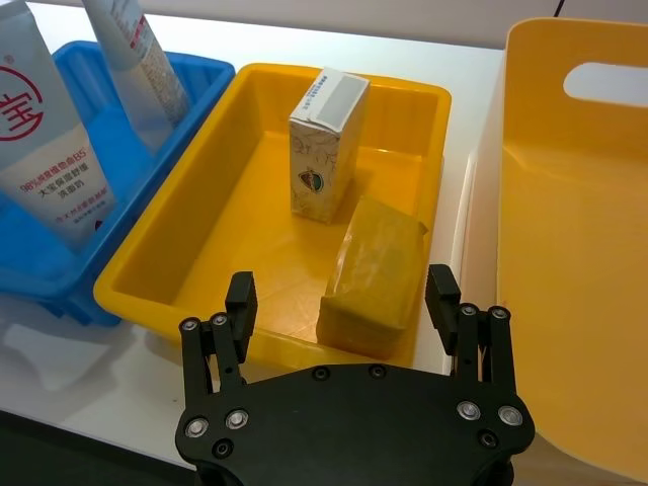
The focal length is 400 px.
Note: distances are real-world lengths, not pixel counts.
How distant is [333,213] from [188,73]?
0.186 meters

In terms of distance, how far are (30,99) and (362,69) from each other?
342 mm

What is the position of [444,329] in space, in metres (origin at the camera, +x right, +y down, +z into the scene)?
(0.046, 0.034, 0.154)

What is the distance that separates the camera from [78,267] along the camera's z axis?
230 millimetres

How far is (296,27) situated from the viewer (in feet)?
1.716

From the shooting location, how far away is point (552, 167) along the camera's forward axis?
0.356 metres

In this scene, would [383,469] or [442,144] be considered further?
[442,144]

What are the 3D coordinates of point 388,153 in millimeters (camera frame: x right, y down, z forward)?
(57, -81, 363)

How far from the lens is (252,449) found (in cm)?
9.9

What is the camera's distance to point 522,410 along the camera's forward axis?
10.6 cm

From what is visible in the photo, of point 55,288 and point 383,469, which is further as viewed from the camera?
point 55,288

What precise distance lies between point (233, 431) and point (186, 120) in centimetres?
25.9

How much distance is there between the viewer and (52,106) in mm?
207

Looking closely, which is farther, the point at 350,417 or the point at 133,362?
the point at 133,362

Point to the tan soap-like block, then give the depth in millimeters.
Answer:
(373, 264), 182 millimeters

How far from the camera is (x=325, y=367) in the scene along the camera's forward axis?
0.392ft

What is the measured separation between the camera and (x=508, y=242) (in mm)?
314

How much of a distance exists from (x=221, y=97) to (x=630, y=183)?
0.355 meters
